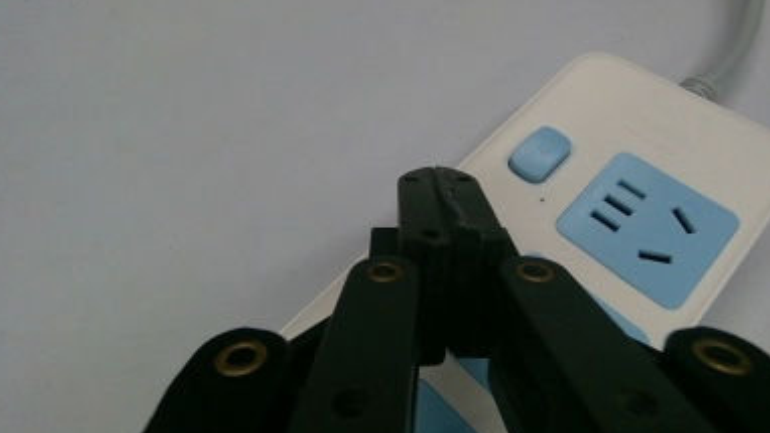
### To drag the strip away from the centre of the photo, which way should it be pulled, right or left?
Right.

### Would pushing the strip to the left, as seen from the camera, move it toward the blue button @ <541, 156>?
Yes.

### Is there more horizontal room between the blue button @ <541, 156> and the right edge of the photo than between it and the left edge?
No.

